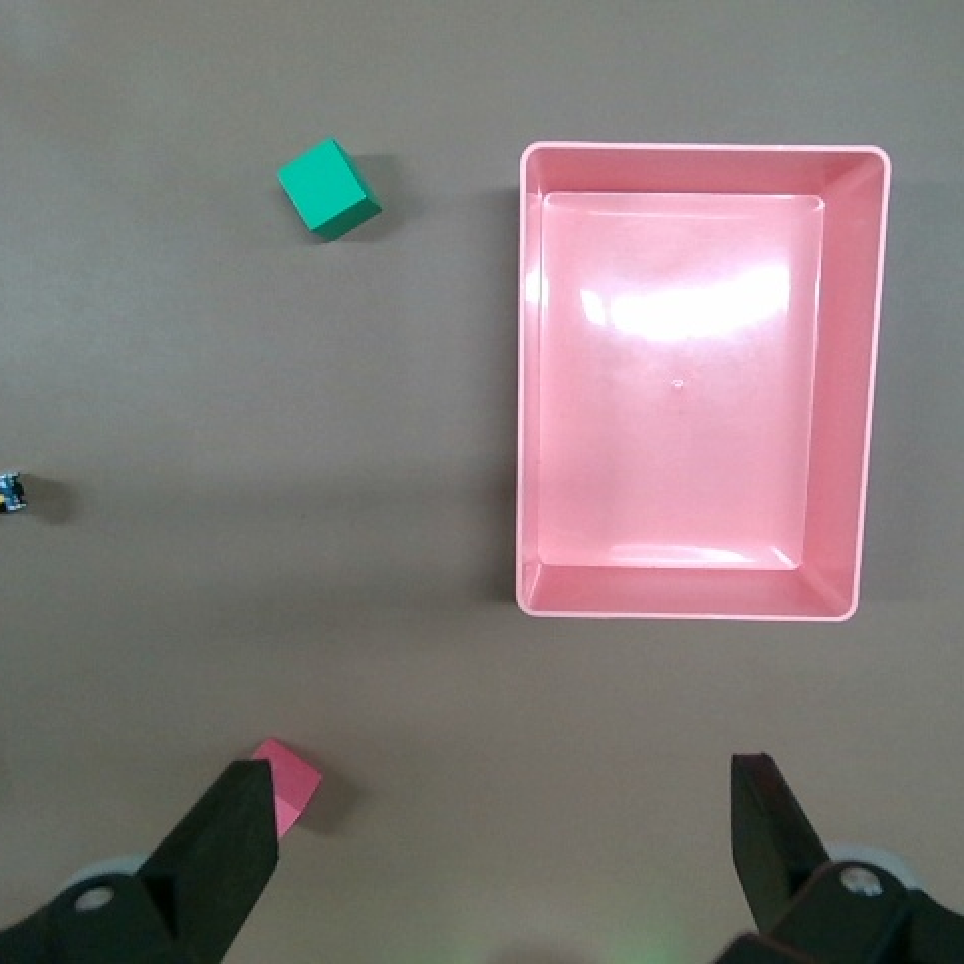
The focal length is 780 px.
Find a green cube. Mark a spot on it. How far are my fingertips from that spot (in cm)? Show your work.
Where the fingertips would meet: pixel (503, 768), depth ≈ 16.4 cm
Green cube: pixel (324, 185), depth ≈ 55.8 cm
Forward = object depth - fingertip depth = 55.8 - 16.4 = 39.4 cm
Right of the fingertips ≈ -15.6 cm
Down from the fingertips ≈ -27.6 cm
Straight-line distance = √(forward² + right² + down²) = √(39.4² + (-15.6)² + (-27.6)²) = 50.6 cm
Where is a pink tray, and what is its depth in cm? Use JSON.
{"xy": [699, 280], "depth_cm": 61.0}
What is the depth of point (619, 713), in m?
0.668
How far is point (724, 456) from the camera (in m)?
0.631
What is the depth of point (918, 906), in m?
0.102
